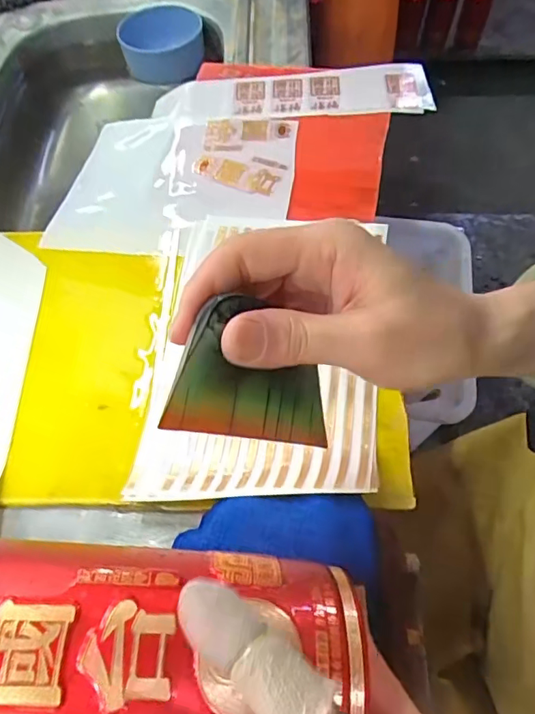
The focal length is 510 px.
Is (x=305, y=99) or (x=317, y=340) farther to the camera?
(x=305, y=99)

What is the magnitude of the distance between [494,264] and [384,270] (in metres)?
1.138

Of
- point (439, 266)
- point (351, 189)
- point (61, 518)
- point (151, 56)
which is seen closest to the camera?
point (61, 518)

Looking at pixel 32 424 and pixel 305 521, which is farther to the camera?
pixel 32 424

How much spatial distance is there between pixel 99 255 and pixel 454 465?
13.52 inches

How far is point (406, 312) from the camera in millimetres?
198

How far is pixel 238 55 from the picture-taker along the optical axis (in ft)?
1.906

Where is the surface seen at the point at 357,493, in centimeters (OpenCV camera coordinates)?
(4.9, 7.5, 28.1)

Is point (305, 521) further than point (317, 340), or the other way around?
point (305, 521)

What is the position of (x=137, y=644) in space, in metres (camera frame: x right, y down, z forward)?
(-0.046, 0.101, 0.180)

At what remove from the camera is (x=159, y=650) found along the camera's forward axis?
18.1cm

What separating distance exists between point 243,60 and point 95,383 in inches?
16.49

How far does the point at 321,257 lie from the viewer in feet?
0.667

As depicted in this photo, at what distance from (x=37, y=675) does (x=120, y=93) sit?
28.90 inches

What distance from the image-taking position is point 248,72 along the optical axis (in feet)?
1.841

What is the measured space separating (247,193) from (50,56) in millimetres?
416

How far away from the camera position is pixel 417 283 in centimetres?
20.4

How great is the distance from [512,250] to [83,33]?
1035 millimetres

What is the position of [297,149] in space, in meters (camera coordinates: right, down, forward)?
(0.030, -0.206, 0.499)

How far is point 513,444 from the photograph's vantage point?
17.51 inches

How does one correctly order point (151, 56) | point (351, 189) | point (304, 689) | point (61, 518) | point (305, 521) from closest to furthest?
point (304, 689), point (305, 521), point (61, 518), point (351, 189), point (151, 56)

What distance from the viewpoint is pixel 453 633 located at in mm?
349

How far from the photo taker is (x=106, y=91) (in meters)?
0.705
